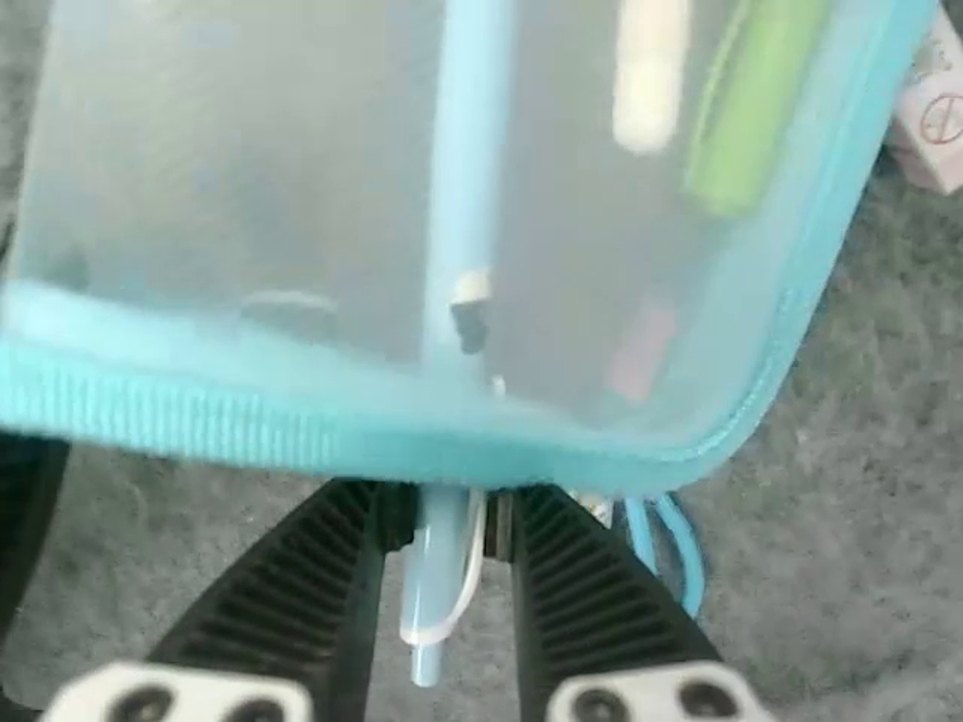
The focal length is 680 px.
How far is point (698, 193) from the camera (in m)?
0.154
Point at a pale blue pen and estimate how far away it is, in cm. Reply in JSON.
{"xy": [434, 594], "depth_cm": 13.1}
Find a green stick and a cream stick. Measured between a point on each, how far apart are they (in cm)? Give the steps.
Green stick: pixel (753, 106), depth ≈ 14.5 cm
Cream stick: pixel (650, 77), depth ≈ 14.8 cm
Gap across the image ≈ 2.2 cm
Depth gap = 14.8 − 14.5 = 0.3 cm
Total distance = √(gap across the image² + depth gap²) = √(2.2² + 0.3²) = 2.2 cm
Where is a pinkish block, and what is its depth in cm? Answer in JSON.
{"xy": [933, 94], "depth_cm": 15.7}
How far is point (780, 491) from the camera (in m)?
0.203
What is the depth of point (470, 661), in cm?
23.4
